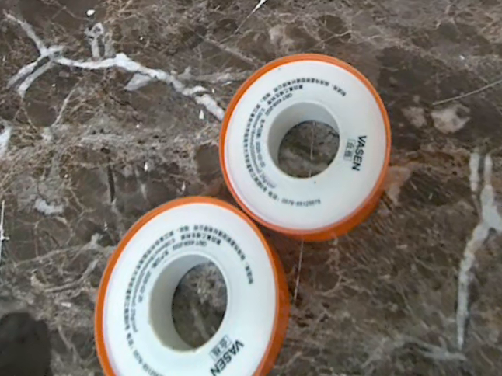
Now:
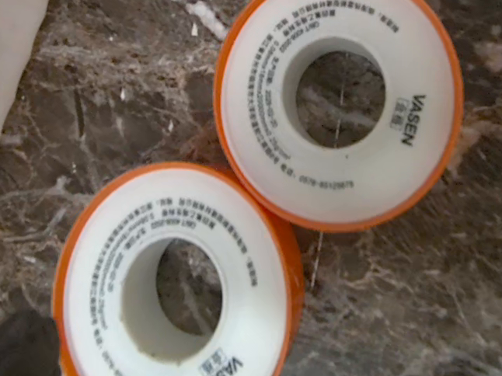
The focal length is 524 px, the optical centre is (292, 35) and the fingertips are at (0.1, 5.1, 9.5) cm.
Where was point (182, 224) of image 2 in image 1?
[196, 244]
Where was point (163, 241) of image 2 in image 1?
[181, 261]
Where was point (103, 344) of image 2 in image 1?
[134, 345]
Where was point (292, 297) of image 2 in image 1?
[280, 293]
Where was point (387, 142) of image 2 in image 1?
[342, 169]
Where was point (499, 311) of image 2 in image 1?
[435, 301]
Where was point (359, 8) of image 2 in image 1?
[319, 83]
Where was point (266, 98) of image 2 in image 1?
[256, 147]
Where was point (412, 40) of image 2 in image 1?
[356, 101]
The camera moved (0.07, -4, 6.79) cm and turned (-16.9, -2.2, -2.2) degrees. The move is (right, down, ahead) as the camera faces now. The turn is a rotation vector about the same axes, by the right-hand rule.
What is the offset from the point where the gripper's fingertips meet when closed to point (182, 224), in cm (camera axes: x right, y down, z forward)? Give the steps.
Same point in image 1: (196, 244)
Lens distortion: small
With the camera's turn undone = (196, 244) rotated by (16.9, 2.2, 2.2) degrees = (218, 76)
Disparity in y = 76 - 224 = -148 px
Pixels from centre = 76 - 35 = 41 px
Depth = (focal length · move down - pixels from centre · move ahead) / disparity = (524 · (-4) - 41 · 6.79) / (-148) = (-2096 - 278.39) / (-148) = -2374.39 / (-148) = 16.0 cm
Right of the camera ≈ -3.4 cm
Down from the camera ≈ 5.4 cm
From the fingertips = (right, down, depth) - fingertips = (-3.4, 5.4, 16.0) - (0.1, 5.1, 9.5) = (-3.5, 0.3, 6.5) cm
Would the fingertips close on that exact spot? no
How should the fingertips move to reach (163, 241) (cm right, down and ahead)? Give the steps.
Same point in image 1: (181, 261)
Lens distortion: small
With the camera's turn undone = (181, 261) rotated by (16.9, 2.2, 2.2) degrees = (204, 90)
Disparity in y = 90 - 241 = -151 px
Pixels from centre = 90 - 35 = 55 px
Depth = (focal length · move down - pixels from centre · move ahead) / disparity = (524 · (-4) - 55 · 6.79) / (-151) = (-2096 - 373.45) / (-151) = -2469.45 / (-151) = 16.4 cm
Right of the camera ≈ -4.1 cm
Down from the camera ≈ 6.0 cm
From the fingertips = (right, down, depth) - fingertips = (-4.1, 6.0, 16.4) - (0.1, 5.1, 9.5) = (-4.2, 0.9, 6.9) cm
Would the fingertips close on that exact spot? no
